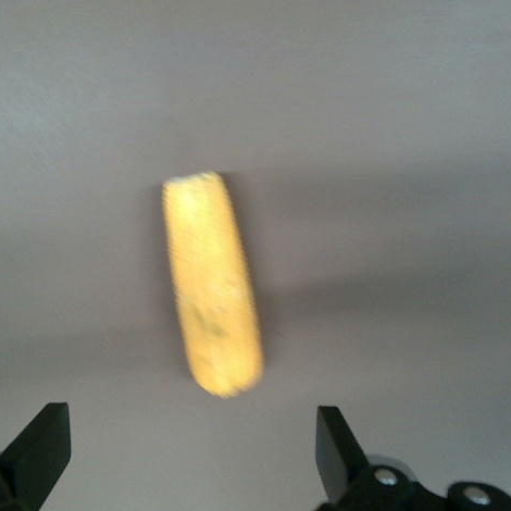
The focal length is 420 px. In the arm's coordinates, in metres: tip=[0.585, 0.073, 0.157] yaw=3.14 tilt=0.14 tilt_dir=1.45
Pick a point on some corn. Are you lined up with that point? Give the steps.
Corn: pixel (217, 320)
Where the gripper would land: (208, 312)
Gap right in the picture ≈ 0.005 m
Gap up in the picture ≈ -0.006 m
Picture right, in the arm's axes = (cos(yaw), sin(yaw)) = (cos(3.14), sin(3.14)) = (-1.000, 0.002)
Picture up, in the arm's axes = (-sin(yaw), cos(yaw)) = (-0.002, -1.000)
Move = gap right × picture right + gap up × picture up = 0.005 × (-1.000, 0.002) + (-0.006) × (-0.002, -1.000) = (-0.005, 0.006) m
New position = tip + move = (0.585, 0.073) + (-0.005, 0.006) = (0.580, 0.079) m
Distance to move = √((-0.005)² + 0.006²) = 0.008 m
Lined up (within 0.02 m)? 0.008 < 0.02, so yes
